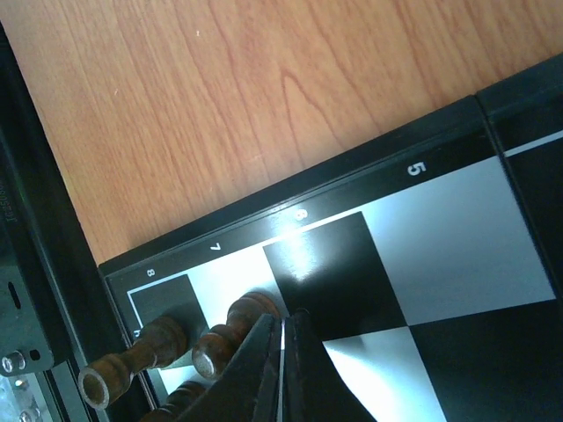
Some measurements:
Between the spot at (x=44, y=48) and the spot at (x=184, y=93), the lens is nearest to the spot at (x=184, y=93).
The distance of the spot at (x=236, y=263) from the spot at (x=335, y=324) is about 35 millimeters.
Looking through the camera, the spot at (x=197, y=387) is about 121 millimeters away.
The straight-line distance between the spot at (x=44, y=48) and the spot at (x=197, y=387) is 158 millimeters.
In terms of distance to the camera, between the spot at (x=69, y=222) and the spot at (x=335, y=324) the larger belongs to the spot at (x=69, y=222).
